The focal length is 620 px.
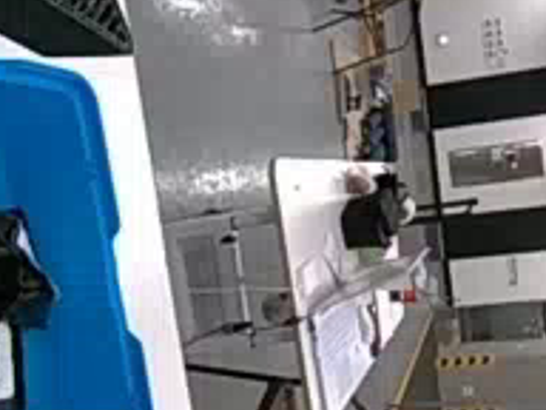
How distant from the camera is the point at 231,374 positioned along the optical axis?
1.924m

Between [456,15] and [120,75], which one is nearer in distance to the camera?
[120,75]

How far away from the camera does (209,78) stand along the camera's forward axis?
2.719 meters

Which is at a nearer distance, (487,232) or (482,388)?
(482,388)

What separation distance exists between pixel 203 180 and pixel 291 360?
1.218 m

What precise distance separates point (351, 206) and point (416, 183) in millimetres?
8043

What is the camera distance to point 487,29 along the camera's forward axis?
926.6 cm

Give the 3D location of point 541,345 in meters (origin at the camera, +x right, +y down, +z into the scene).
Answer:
(3.450, 1.812, 7.433)

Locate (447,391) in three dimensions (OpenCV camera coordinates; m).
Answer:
(2.276, 2.431, 7.666)

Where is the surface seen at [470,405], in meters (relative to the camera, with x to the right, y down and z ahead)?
(2.547, 2.594, 7.546)

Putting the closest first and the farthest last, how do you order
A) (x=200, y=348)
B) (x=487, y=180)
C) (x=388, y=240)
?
(x=200, y=348) < (x=388, y=240) < (x=487, y=180)

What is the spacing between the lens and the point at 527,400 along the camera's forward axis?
7308 millimetres

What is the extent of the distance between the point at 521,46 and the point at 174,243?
29.521 feet

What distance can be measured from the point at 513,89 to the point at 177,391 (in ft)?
31.136

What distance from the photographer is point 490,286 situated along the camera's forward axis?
30.476 ft

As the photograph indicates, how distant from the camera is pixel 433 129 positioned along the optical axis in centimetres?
953.8

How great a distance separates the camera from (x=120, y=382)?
0.481 meters

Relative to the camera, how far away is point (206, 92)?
2.683 m

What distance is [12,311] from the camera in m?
0.423

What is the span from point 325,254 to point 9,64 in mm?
1105

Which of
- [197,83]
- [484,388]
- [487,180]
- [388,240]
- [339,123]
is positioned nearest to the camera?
[388,240]

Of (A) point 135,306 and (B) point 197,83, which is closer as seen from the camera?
(A) point 135,306

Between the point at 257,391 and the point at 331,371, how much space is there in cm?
145.6
